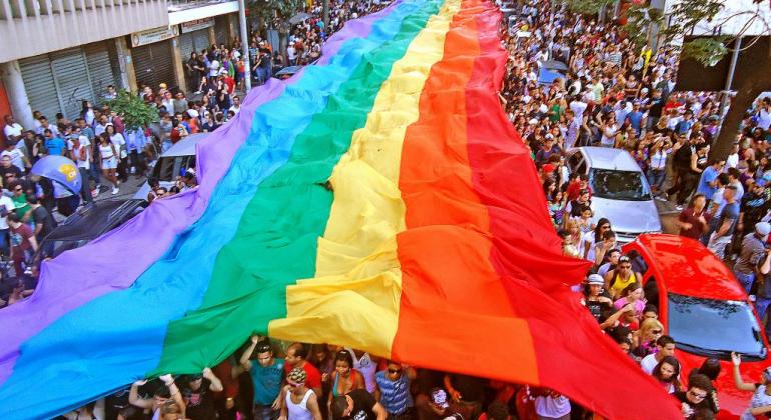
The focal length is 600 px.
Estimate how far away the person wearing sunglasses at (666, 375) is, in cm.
541.0
